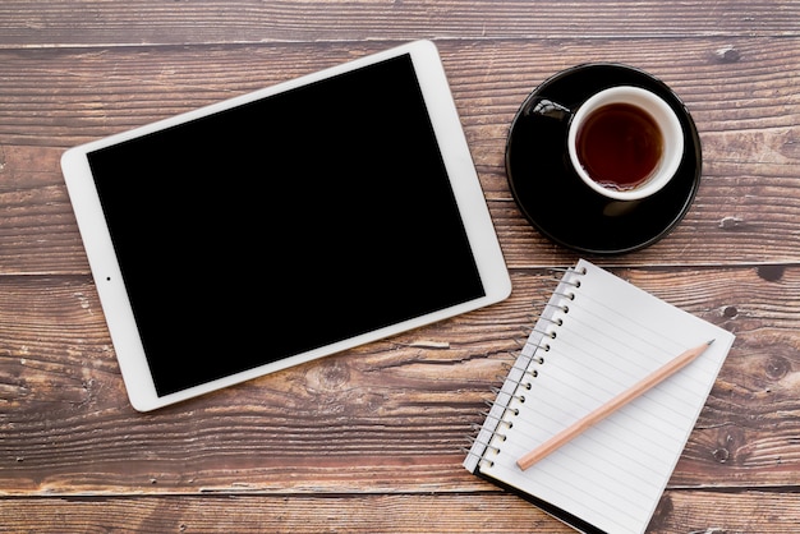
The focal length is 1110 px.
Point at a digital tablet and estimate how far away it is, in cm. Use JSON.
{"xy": [284, 225], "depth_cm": 71.2}
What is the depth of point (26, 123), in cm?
73.0
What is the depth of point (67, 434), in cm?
72.5
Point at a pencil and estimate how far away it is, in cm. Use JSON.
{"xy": [614, 406], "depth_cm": 69.3}
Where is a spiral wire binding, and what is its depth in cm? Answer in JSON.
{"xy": [523, 374], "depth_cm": 70.7}
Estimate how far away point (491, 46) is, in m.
0.72
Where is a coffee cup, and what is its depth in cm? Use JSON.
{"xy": [621, 142], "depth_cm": 66.7}
